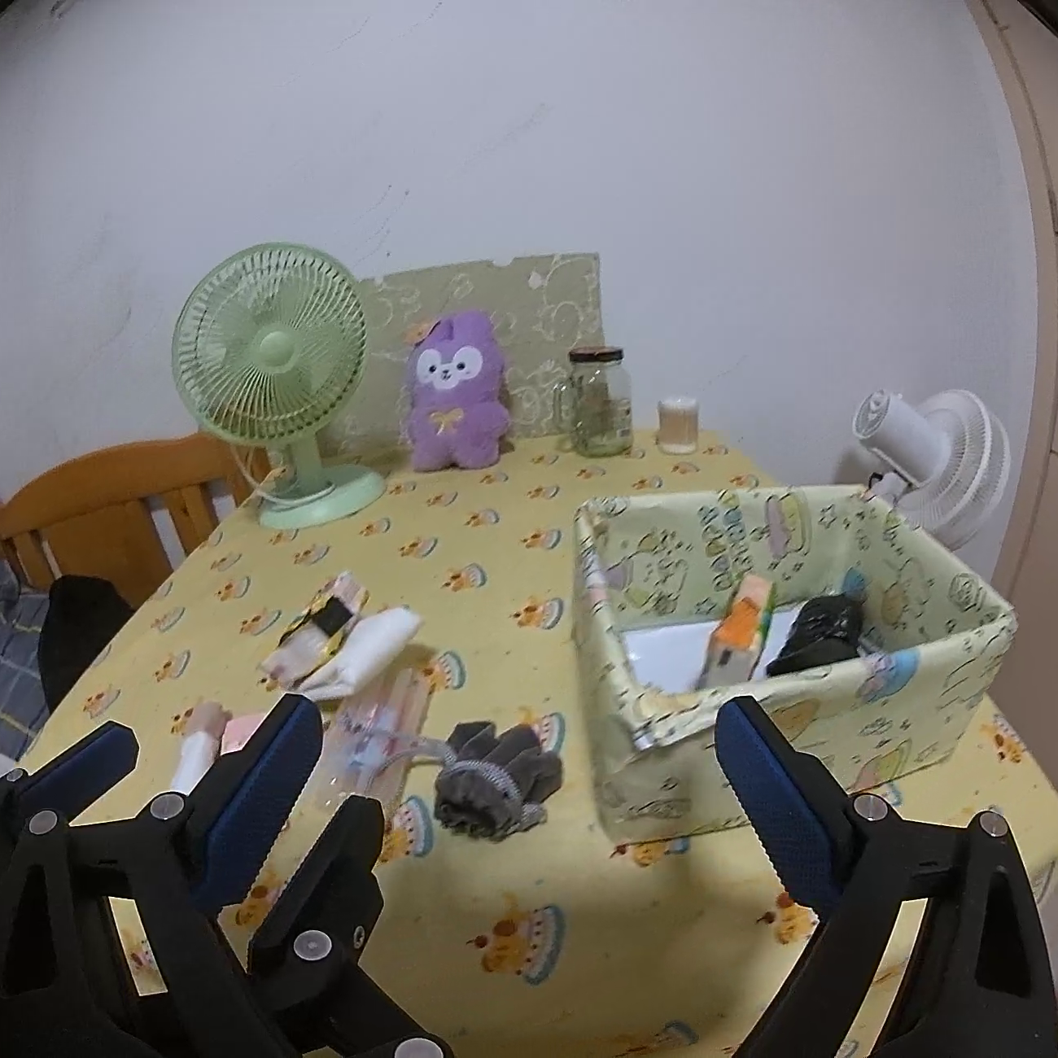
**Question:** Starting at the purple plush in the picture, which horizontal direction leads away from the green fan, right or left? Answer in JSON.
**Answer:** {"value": "right"}

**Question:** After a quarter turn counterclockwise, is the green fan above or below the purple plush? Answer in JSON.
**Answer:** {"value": "below"}

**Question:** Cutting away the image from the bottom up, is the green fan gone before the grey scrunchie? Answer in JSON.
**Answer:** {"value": "no"}

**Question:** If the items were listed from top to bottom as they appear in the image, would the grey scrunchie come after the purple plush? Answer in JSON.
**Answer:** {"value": "yes"}

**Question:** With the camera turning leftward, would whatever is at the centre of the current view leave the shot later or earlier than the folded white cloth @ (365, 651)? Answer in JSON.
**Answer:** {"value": "earlier"}

